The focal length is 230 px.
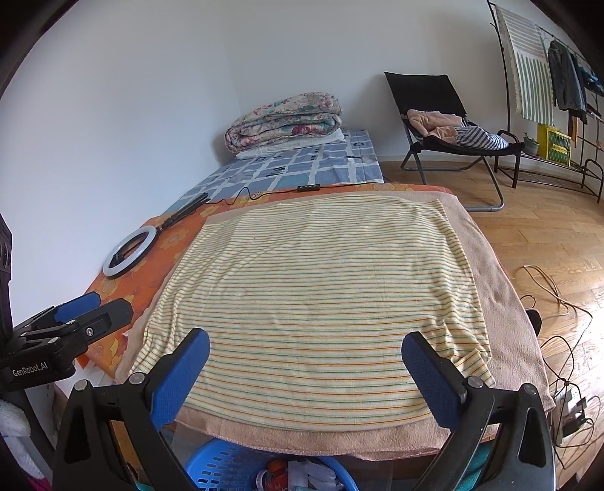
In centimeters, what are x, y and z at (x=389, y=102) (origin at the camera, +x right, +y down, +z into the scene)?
(64.4, -120.9, 136.2)

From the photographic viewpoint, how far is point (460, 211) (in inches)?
17.45

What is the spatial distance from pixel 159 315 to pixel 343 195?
471mm

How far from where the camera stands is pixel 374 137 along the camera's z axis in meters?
1.58

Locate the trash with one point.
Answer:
(302, 476)

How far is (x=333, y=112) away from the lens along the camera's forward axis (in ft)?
3.65

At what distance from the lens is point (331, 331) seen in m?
0.28

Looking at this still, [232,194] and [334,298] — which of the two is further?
[232,194]

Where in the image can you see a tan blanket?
(506, 310)

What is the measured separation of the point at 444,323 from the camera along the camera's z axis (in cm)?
24.3

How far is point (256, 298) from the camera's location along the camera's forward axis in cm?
35.4

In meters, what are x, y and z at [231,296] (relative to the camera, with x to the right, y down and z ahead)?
(-0.120, 0.056, 0.370)

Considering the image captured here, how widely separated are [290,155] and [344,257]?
3.261ft

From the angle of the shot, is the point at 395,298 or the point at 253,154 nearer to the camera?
the point at 395,298

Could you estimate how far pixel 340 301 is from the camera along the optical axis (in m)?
0.32

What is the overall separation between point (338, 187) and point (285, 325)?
1.549 ft

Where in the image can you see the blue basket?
(223, 468)

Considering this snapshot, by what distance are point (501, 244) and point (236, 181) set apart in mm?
1234

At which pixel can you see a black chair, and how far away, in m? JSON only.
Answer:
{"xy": [428, 93], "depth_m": 1.122}

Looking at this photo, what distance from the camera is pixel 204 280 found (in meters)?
0.41

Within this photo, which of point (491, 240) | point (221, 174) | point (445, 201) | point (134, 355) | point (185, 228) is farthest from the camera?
point (221, 174)
